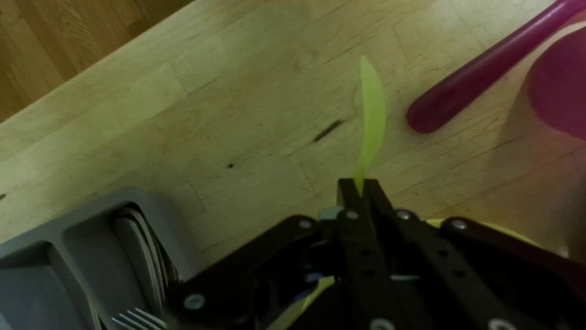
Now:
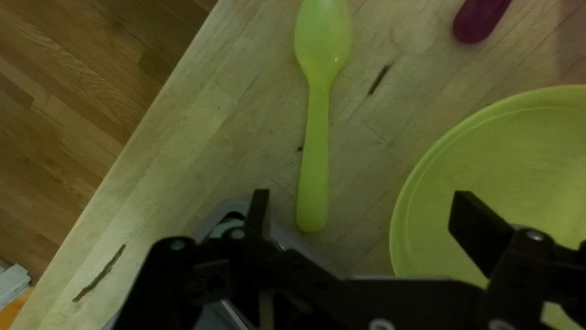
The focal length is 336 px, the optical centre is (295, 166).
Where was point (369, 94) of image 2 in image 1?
[314, 140]
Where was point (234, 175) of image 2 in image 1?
[154, 166]
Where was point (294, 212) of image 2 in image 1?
[201, 226]
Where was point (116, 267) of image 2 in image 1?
out of view
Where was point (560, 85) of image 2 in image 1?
[480, 199]
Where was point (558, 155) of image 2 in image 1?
hidden
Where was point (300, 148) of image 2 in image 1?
[231, 165]
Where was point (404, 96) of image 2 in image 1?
[345, 155]
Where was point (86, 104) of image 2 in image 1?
[55, 42]
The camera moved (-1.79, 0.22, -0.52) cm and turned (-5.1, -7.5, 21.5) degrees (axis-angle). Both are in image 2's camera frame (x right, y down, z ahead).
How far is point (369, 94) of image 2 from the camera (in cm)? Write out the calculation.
Same point in image 1: (314, 140)
Lens distortion: small
Corrected for the turn = (314, 140) rotated by (5.1, 7.5, -21.5) degrees = (341, 96)
Shift in x = 341 - 369 = -28 px
Pixels from centre = 341 - 295 = 46 px
Depth = (focal length * move right - pixels from centre * move ahead) / shift = (336 * (-1.79) - 46 * (-0.52)) / (-28) = (-601.44 - (-23.92)) / (-28) = -577.52 / (-28) = 20.6 cm
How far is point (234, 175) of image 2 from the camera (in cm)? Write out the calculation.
Same point in image 1: (154, 166)
Lens distortion: small
Corrected for the turn = (154, 166) rotated by (5.1, 7.5, -21.5) degrees = (206, 179)
Shift in x = 206 - 234 = -28 px
Pixels from centre = 206 - 295 = -89 px
Depth = (focal length * move right - pixels from centre * move ahead) / shift = (336 * (-1.79) - (-89) * (-0.52)) / (-28) = (-601.44 - 46.28) / (-28) = -647.72 / (-28) = 23.1 cm
